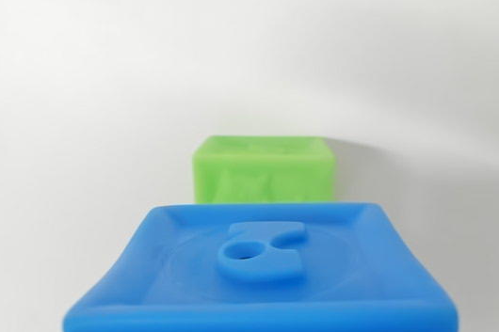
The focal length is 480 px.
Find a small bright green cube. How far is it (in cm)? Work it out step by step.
Position in the image: (236, 168)
Endpoints: (194, 169), (333, 169)
Size in pixels = 333 - 194 = 139 px
True size: about 5.2 cm
Distance from the camera = focal length * true size / size in pixels = 480 * 5.2 / 139 = 18.0 cm
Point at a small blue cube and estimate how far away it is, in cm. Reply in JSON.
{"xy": [270, 322], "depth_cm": 7.1}
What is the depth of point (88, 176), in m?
0.228
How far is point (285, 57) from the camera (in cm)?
21.2
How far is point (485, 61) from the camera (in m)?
0.213
